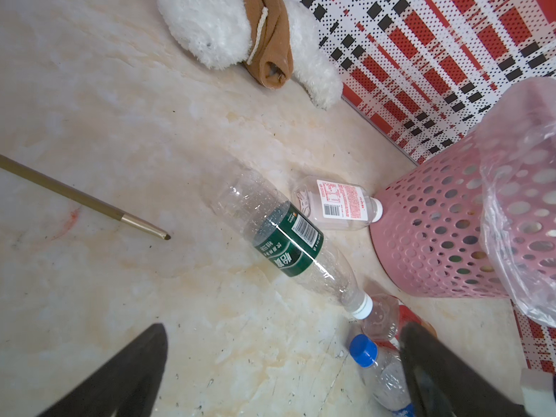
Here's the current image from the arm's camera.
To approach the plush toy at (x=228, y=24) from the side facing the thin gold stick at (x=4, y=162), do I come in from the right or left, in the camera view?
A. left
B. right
A
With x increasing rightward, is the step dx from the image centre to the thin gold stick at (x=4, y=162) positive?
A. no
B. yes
A
